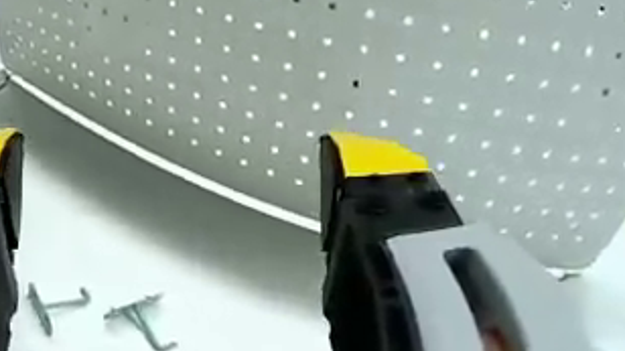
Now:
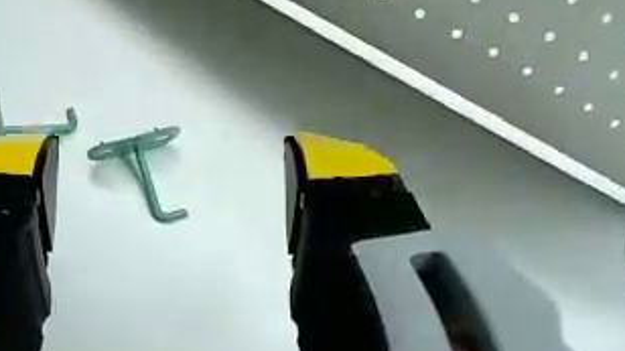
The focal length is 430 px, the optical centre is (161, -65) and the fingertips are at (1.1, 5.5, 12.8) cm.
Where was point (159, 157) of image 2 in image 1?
[152, 312]
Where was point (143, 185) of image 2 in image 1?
[143, 330]
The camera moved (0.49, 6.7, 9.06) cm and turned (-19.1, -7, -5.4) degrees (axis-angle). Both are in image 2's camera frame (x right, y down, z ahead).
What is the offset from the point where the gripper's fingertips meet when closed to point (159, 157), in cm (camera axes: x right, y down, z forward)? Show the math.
Match in image 1: (152, 312)
Lens distortion: too large to triangulate
Estimated depth ≈ 19.0 cm
Right of the camera ≈ -0.1 cm
Down from the camera ≈ 10.9 cm
From the fingertips = (right, down, depth) − fingertips = (-0.1, 10.9, 19.0) − (1.1, 5.5, 12.8) = (-1.2, 5.4, 6.2) cm
Is that point where the fingertips would close? no
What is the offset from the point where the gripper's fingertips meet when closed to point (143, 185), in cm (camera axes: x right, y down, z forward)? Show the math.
Match in image 1: (143, 330)
Lens distortion: too large to triangulate
Estimated depth ≈ 17.6 cm
Right of the camera ≈ -0.8 cm
Down from the camera ≈ 11.7 cm
From the fingertips = (right, down, depth) − fingertips = (-0.8, 11.7, 17.6) − (1.1, 5.5, 12.8) = (-1.9, 6.2, 4.8) cm
Is that point where the fingertips would close? no
